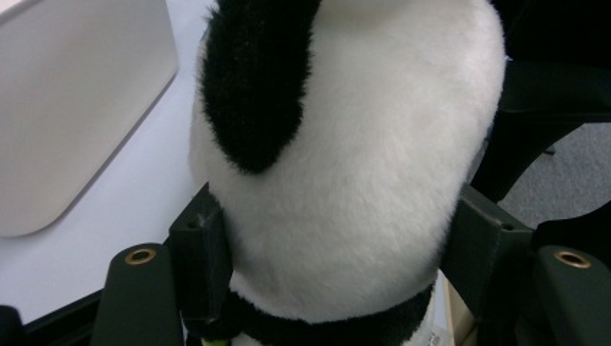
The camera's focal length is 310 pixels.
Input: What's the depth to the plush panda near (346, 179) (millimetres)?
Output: approximately 72 millimetres
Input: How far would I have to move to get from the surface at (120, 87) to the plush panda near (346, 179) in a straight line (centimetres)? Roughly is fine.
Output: approximately 27 centimetres
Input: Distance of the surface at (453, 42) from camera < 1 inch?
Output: no
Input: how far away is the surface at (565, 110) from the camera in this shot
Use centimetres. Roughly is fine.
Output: approximately 35 centimetres
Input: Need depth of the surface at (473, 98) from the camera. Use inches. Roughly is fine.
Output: approximately 3 inches
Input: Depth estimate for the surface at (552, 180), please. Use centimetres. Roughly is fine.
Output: approximately 119 centimetres
